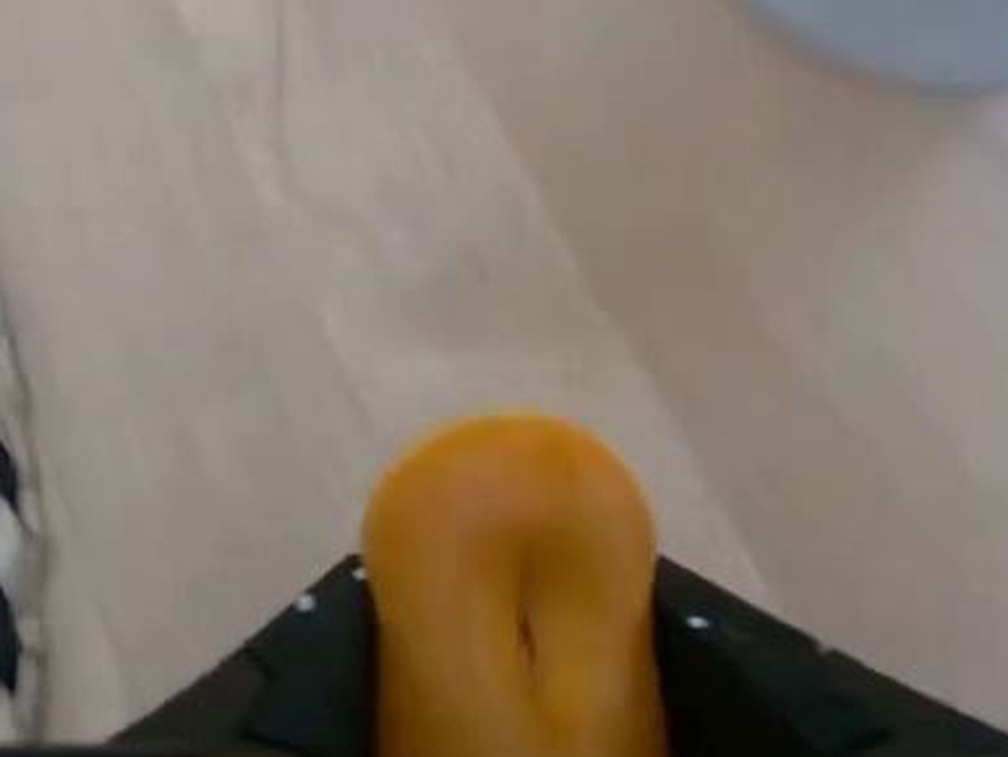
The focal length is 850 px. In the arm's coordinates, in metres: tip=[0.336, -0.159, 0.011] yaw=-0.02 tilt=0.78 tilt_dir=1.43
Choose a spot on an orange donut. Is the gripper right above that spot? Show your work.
Orange donut: pixel (513, 640)
Where the gripper would land: (502, 581)
Gap right in the image ≈ -0.004 m
Gap up in the image ≈ -0.011 m
Image right, in the arm's axes = (cos(yaw), sin(yaw)) = (cos(-0.02), sin(-0.02)) = (1.000, -0.020)
Image up, in the arm's axes = (-sin(yaw), cos(yaw)) = (0.020, 1.000)
Move = gap right · image right + gap up · image up = -0.004 · (1.000, -0.020) + (-0.011) · (0.020, 1.000) = (-0.004, -0.011) m
Goal = tip + move = (0.336, -0.159) + (-0.004, -0.011) = (0.332, -0.170) m
Length of the move = √((-0.004)² + (-0.011)²) = 0.012 m
Lined up (within 0.02 m)? 0.012 < 0.02, so yes
